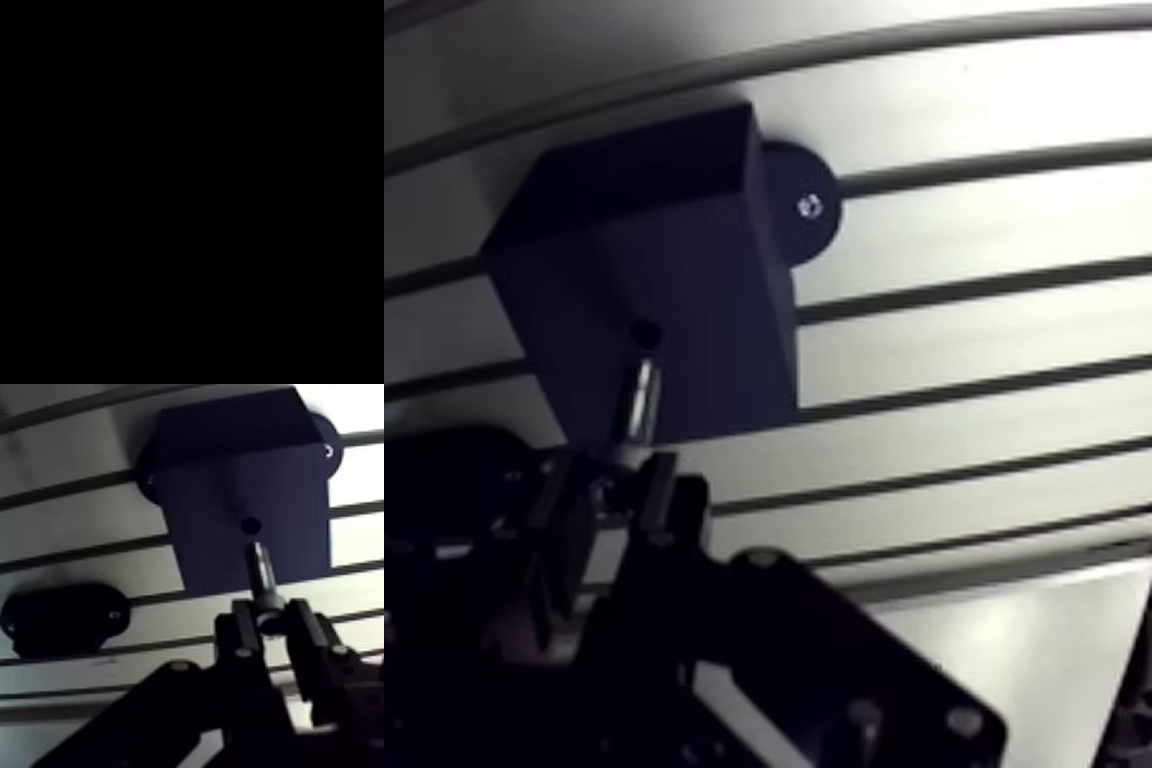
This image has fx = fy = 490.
Operator: For the bolt @ column 262, row 572 and the spot at pixel column 320, row 576, whose distance to the camera is larger?
Robot: The spot at pixel column 320, row 576.
Operator: For this image, determine the depth of the spot at pixel column 32, row 580.
Robot: The camera is 33.4 centimetres from the spot at pixel column 32, row 580.
Operator: The spot at pixel column 326, row 533 is how far from the camera?
Robot: Approximately 22.1 centimetres.
Operator: What is the true 3D distance from the bolt @ column 262, row 572 to the spot at pixel column 326, row 533?
Robot: Looks like 5.0 centimetres.
Operator: I want to know how far the spot at pixel column 32, row 441 is from the spot at pixel column 179, row 534.
Robot: About 11.3 centimetres apart.
Operator: i need the depth for the spot at pixel column 179, row 534
Robot: Maybe 22.1 centimetres.
